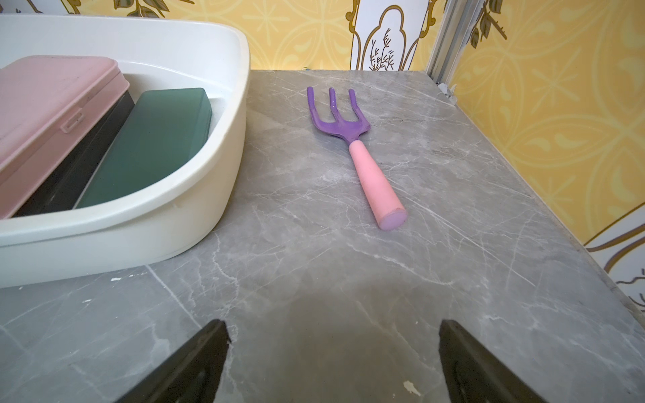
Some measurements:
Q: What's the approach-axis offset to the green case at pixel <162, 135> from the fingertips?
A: 159 mm.
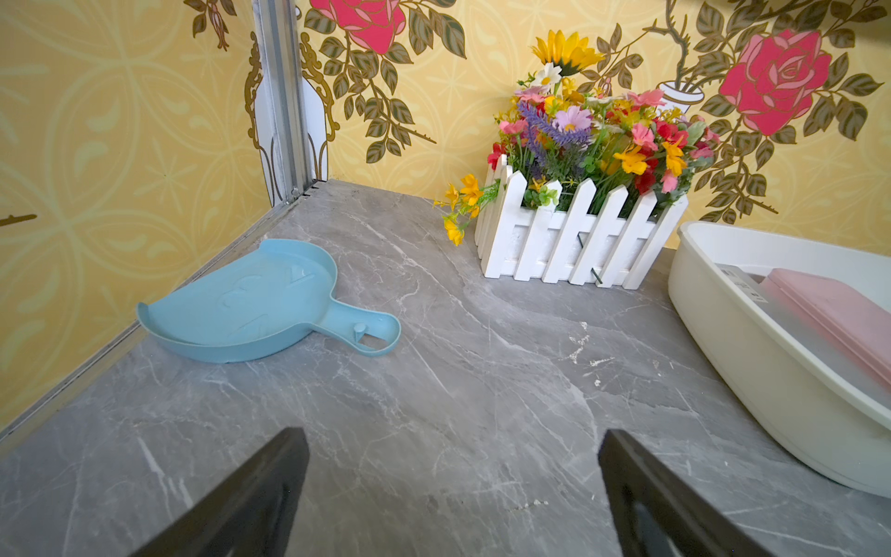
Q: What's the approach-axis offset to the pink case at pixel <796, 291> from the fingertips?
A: 224 mm.
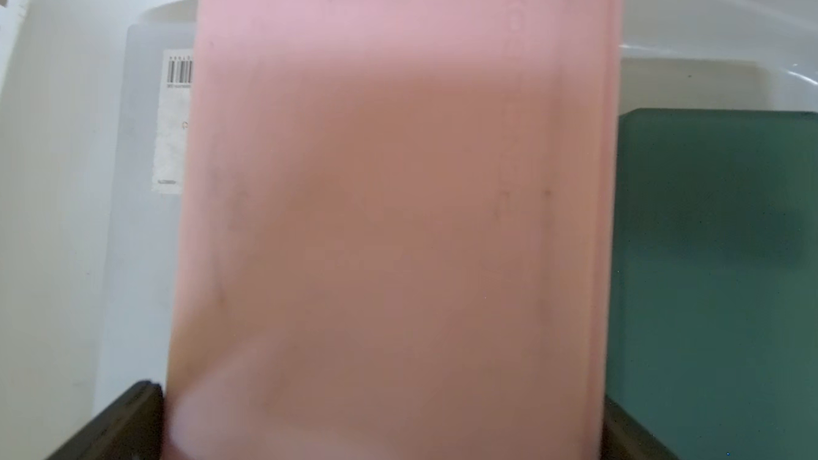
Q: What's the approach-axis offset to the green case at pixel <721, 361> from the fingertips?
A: 41 mm.
